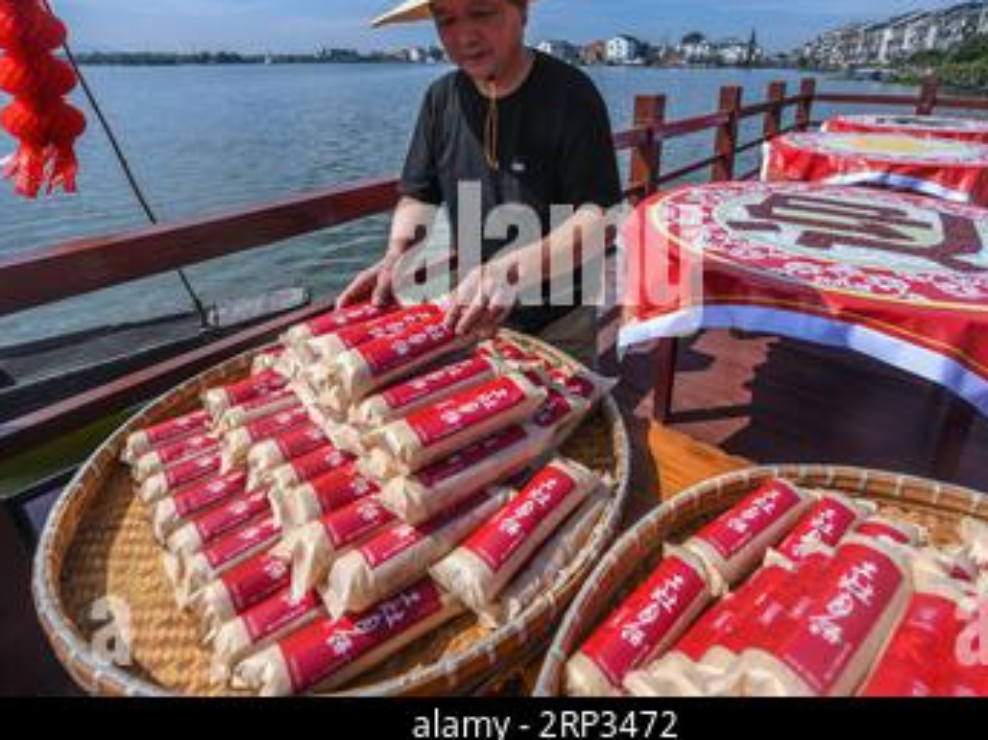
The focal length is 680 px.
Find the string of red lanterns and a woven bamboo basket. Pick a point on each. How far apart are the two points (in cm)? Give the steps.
String of red lanterns: pixel (24, 41), depth ≈ 175.8 cm
Woven bamboo basket: pixel (165, 643), depth ≈ 88.9 cm
Gap across the image ≈ 138.9 cm
Depth gap = 175.8 - 88.9 = 86.9 cm
Straight-line distance = √(gap across the image² + depth gap²) = √(138.9² + 86.9²) = 163.8 cm
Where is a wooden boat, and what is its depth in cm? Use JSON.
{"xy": [90, 358], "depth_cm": 412.4}
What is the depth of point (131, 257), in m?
1.346
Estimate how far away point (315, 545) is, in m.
0.898
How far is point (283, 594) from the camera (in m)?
0.902
